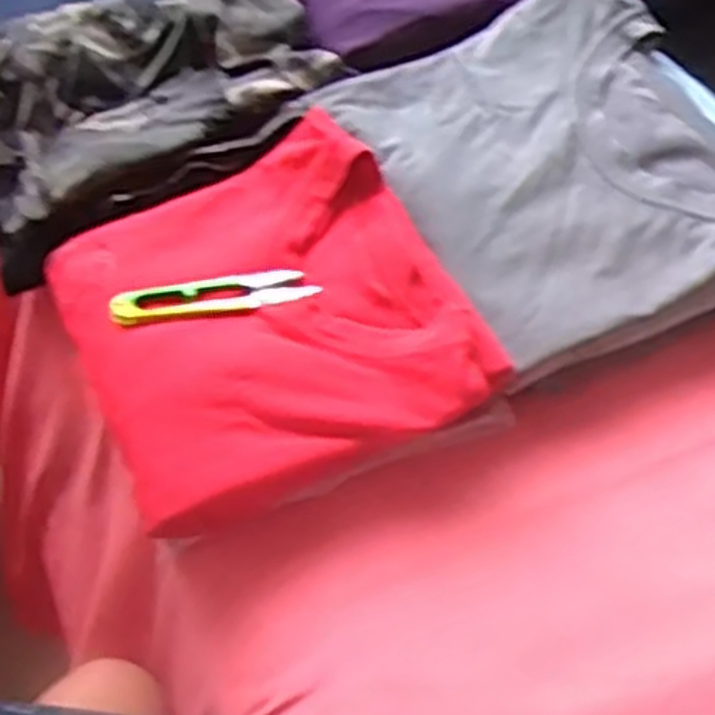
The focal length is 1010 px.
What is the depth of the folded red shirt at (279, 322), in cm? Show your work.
Edges: (138, 512), (488, 324)
Actual span ≈ 23.6 cm
Apparent span = √((488 − 138)² + (512 − 324)²) = 397 px
Depth = focal length × actual span / apparent span = 1010 × 23.6 / 397 = 60.0 cm
